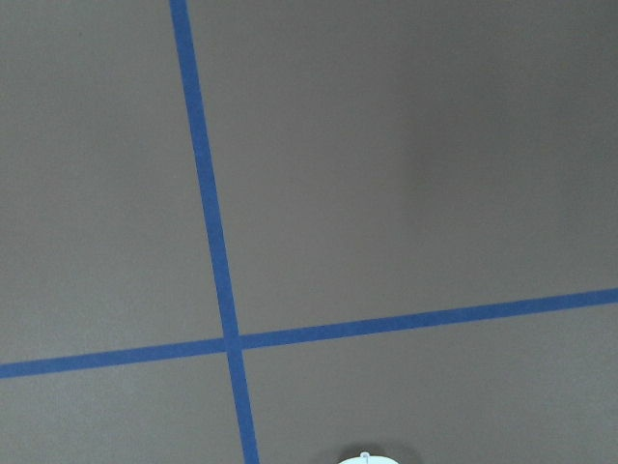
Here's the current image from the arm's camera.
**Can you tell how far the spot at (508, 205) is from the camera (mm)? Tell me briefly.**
I'd estimate 293 millimeters.

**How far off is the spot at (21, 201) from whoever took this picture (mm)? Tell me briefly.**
Looks like 280 millimeters.

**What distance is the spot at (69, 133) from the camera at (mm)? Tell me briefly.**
About 275 millimeters.

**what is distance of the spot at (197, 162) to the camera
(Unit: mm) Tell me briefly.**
It's about 281 millimeters away.

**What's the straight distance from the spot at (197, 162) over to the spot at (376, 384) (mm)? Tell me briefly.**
My estimate is 190 millimeters.

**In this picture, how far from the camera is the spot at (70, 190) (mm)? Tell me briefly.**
Approximately 280 millimeters.

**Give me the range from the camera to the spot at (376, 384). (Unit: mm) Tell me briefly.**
I'd say 308 millimeters.

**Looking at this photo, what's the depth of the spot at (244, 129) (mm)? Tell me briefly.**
Estimated at 280 millimeters.

